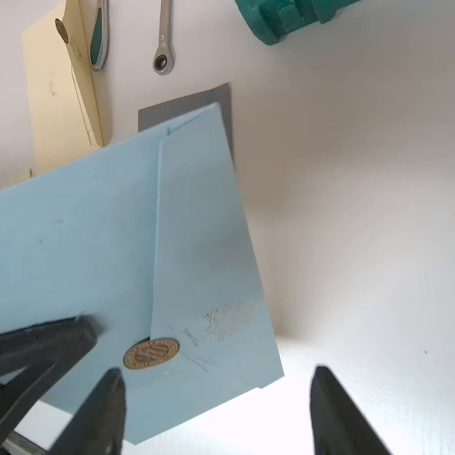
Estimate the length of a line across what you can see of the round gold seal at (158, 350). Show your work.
Real size ≈ 2.8 cm
Opposite edges: (123, 360), (179, 345)
Apparent size = √((179 - 123)² + (360 - 345)²) = 58 px
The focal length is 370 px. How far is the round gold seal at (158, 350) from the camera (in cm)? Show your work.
Distance = focal length × real size / apparent size = 370 × 2.8 / 58 = 17.9 cm
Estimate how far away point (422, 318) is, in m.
0.250
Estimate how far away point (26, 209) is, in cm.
11.7
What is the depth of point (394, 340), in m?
0.256
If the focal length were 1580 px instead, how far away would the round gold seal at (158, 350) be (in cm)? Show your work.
Distance = focal length × real size / apparent size = 1580 × 2.8 / 58 = 76.3 cm
